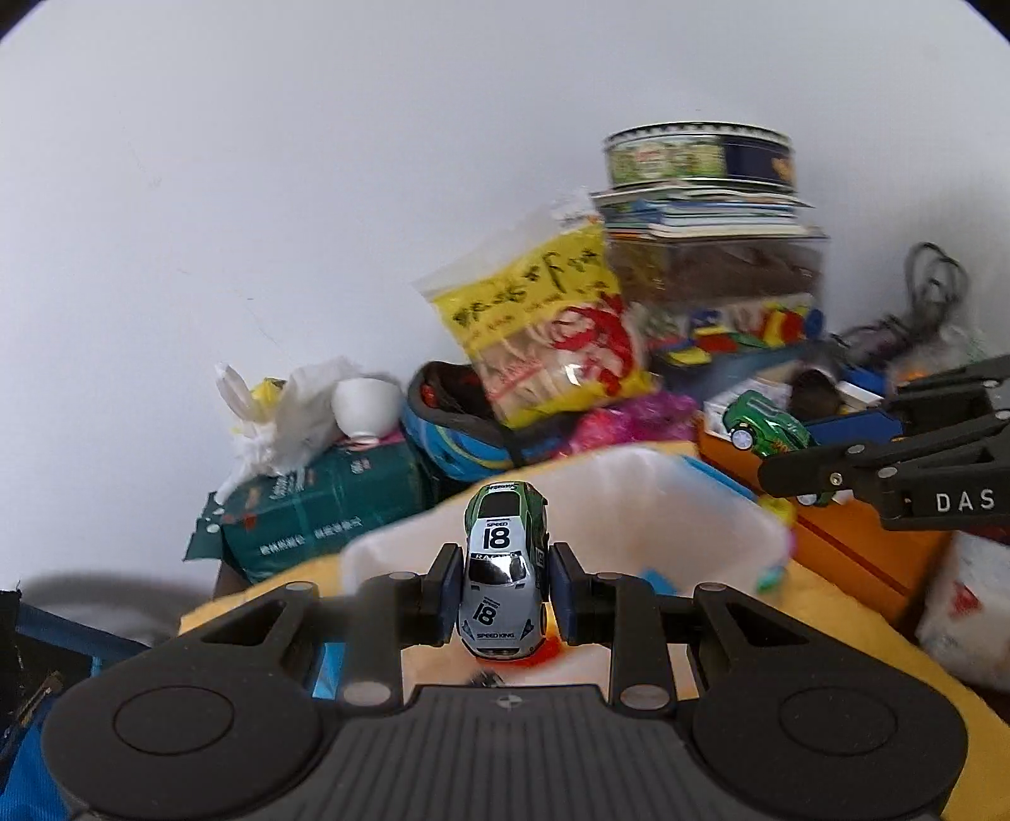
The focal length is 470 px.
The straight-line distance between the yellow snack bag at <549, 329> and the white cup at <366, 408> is 25 centimetres.
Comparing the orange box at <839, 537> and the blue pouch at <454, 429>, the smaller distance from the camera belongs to the orange box.
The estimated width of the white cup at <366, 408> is 9 centimetres.
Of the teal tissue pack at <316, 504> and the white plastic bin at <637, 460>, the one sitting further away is the teal tissue pack.
